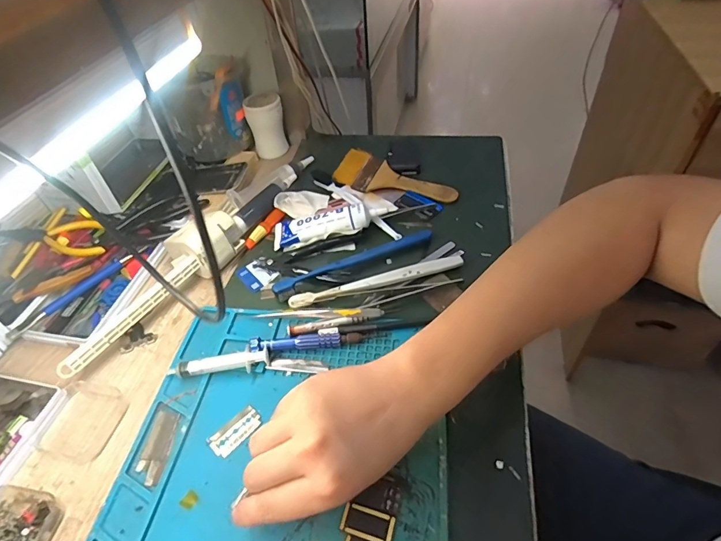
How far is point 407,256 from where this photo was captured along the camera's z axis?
47.0 cm

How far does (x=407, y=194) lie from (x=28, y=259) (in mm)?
447

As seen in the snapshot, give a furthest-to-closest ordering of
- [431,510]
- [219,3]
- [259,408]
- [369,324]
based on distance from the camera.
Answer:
[219,3] > [369,324] > [259,408] > [431,510]

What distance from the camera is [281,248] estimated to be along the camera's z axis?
19.17 inches

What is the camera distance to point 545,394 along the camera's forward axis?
1125 mm

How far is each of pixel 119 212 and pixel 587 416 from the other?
112.9 centimetres

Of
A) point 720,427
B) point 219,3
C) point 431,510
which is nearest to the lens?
point 431,510

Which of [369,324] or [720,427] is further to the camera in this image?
[720,427]

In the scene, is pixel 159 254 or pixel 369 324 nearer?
pixel 369 324

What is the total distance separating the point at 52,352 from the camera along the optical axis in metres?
0.415

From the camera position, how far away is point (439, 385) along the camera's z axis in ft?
0.943

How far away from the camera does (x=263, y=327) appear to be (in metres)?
0.411

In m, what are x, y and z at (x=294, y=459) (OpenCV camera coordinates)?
(-0.039, 0.112, 0.252)

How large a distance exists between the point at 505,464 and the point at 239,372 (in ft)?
0.750

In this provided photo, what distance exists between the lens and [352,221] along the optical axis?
0.479 meters

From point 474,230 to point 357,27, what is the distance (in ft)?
2.737

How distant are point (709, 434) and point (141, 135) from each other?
4.266 ft

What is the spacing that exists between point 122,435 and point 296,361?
0.156 m

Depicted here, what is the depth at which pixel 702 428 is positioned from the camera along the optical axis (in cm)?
97.5

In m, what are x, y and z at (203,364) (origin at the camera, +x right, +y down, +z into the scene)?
(-0.139, 0.083, 0.372)

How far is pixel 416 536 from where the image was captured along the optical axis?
28.6cm

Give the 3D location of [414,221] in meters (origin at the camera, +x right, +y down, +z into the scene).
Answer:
(0.063, -0.058, 0.501)

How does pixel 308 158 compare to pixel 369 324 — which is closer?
pixel 369 324
